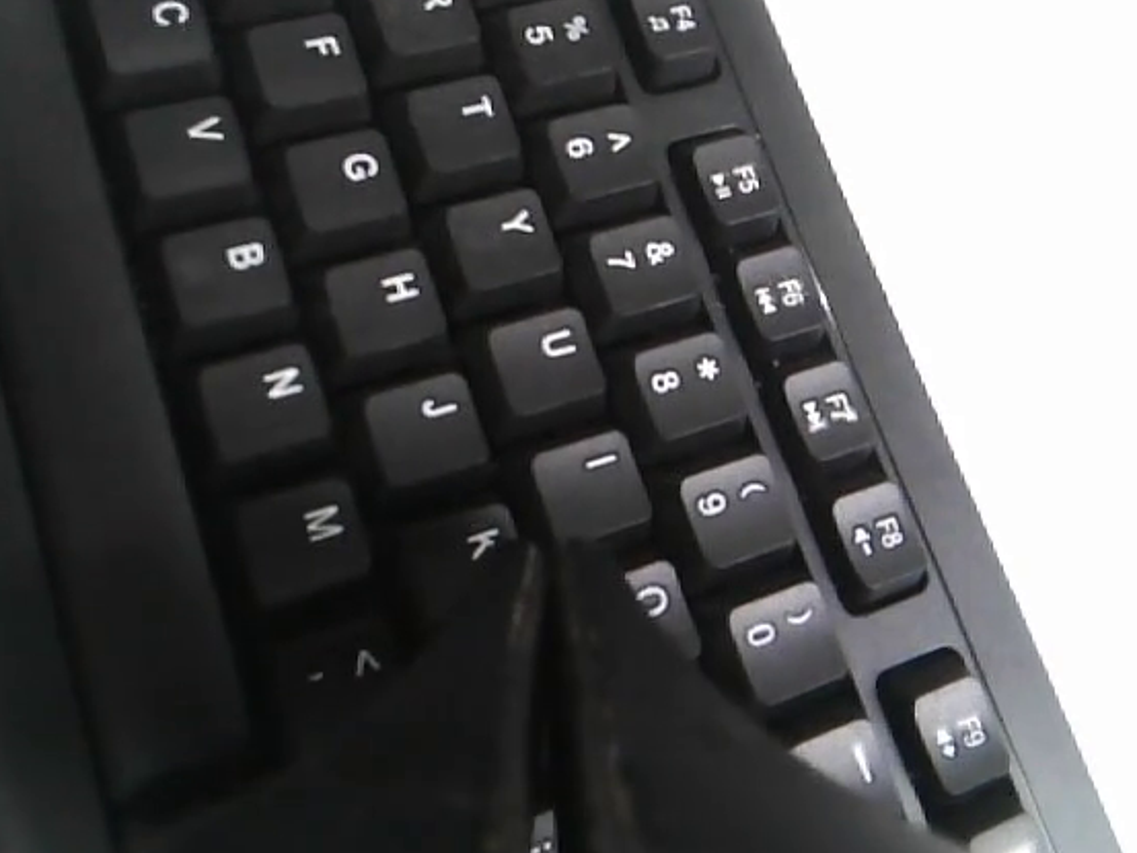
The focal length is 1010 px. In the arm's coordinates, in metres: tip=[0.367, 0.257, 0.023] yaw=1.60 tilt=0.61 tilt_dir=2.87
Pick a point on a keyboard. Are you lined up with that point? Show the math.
Keyboard: at (350, 239)
Going straight down, the gripper lands at: (526, 661)
Gap right in the image ≈ -0.025 m
Gap up in the image ≈ 0.057 m
Image right, in the arm's axes = (cos(yaw), sin(yaw)) = (cos(1.60), sin(1.60)) = (-0.029, 1.000)
Image up, in the arm's axes = (-sin(yaw), cos(yaw)) = (-1.000, -0.029)
Move = gap right * image right + gap up * image up = -0.025 * (-0.029, 1.000) + 0.057 * (-1.000, -0.029) = (-0.056, -0.027) m
Goal = tip + move = (0.367, 0.257) + (-0.056, -0.027) = (0.311, 0.230) m
Distance to move = sqrt((-0.056)^2 + (-0.027)^2) = 0.062 m
Lined up (within 0.02 m)? 0.062 >= 0.02, so no
